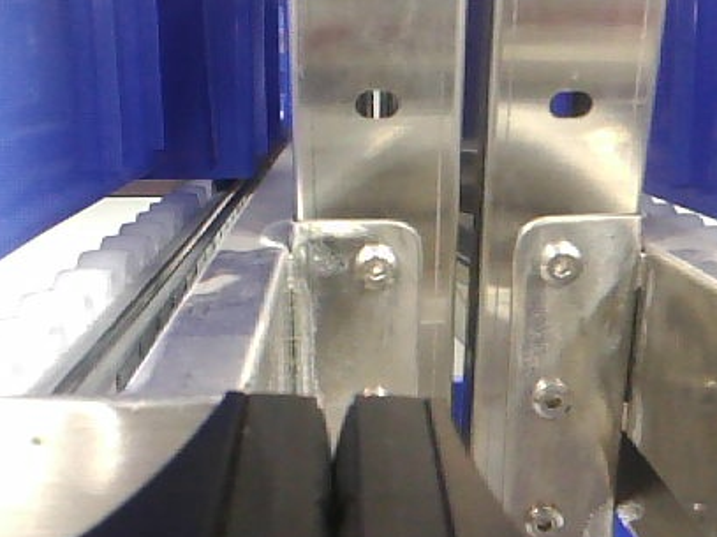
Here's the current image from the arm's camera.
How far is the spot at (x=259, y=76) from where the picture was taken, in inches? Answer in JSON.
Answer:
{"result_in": 29.4}
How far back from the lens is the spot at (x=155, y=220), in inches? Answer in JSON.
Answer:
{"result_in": 16.8}
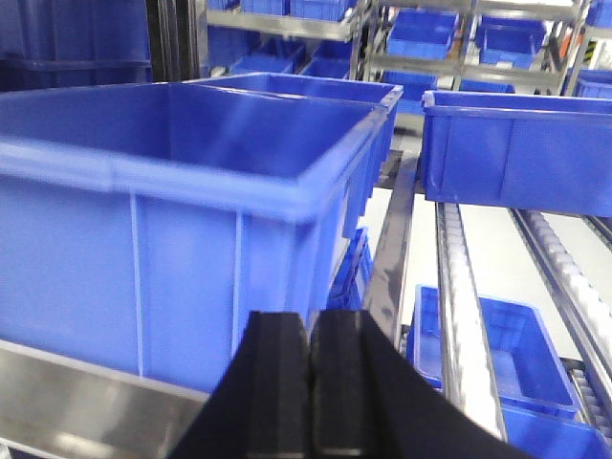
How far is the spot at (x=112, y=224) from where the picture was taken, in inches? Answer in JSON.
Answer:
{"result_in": 11.1}
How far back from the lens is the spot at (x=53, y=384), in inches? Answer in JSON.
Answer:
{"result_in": 13.0}
